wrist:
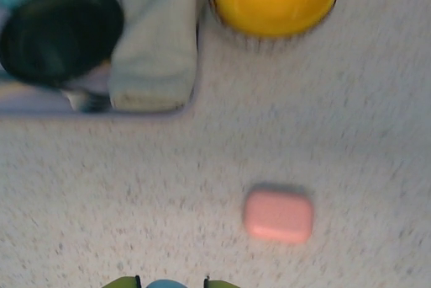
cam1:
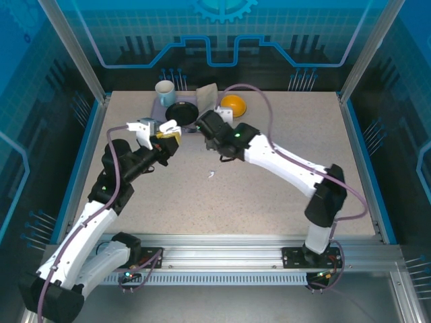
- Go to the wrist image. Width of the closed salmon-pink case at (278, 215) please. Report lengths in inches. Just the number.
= 2.3
